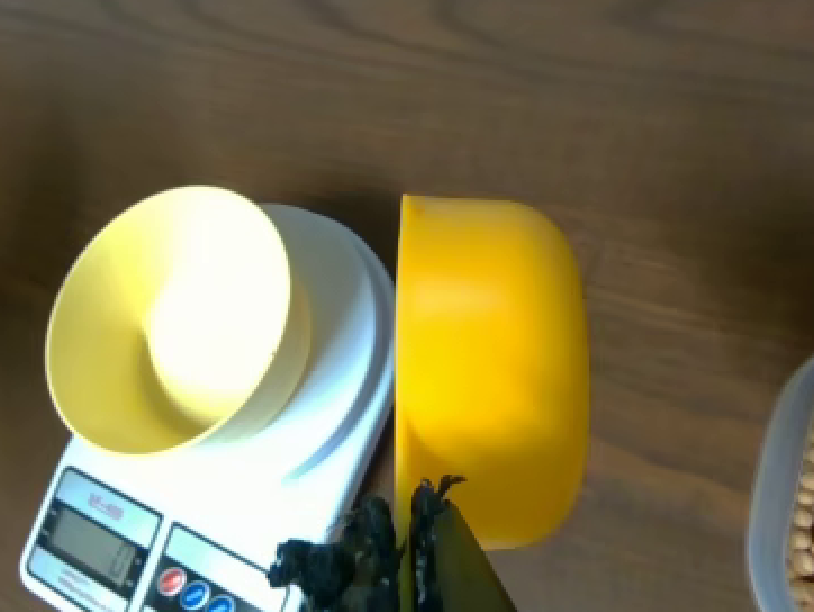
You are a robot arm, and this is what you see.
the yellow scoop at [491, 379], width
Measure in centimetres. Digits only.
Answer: 3.1
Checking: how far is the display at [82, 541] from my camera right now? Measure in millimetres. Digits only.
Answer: 350
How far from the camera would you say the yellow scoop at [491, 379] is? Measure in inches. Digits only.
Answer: 4.3
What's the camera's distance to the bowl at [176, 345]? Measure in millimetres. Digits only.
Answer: 343
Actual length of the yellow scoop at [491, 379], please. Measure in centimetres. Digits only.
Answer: 5.7
